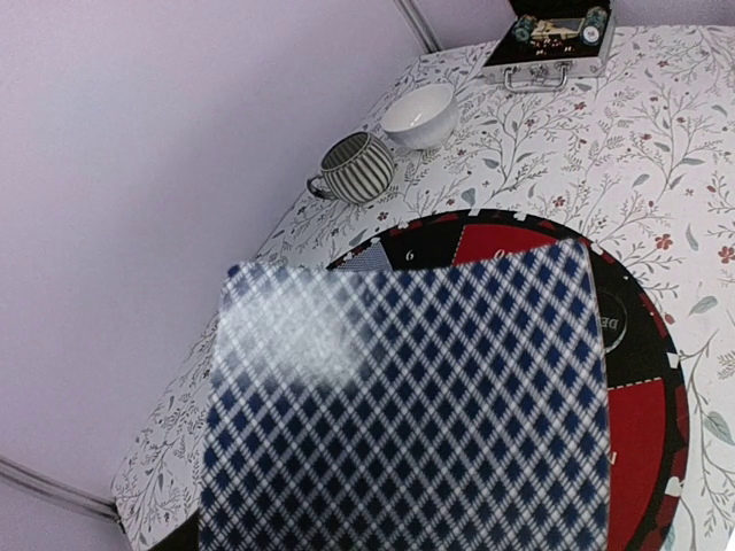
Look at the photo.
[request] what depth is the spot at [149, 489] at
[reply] 45.5 centimetres
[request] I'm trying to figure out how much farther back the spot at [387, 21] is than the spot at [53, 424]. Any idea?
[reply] 31.6 centimetres
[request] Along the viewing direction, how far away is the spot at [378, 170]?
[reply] 51.9 centimetres
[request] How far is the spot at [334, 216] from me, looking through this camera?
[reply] 59.2 centimetres
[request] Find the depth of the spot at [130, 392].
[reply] 54.0 centimetres
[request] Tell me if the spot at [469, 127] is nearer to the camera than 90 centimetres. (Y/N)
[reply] Y
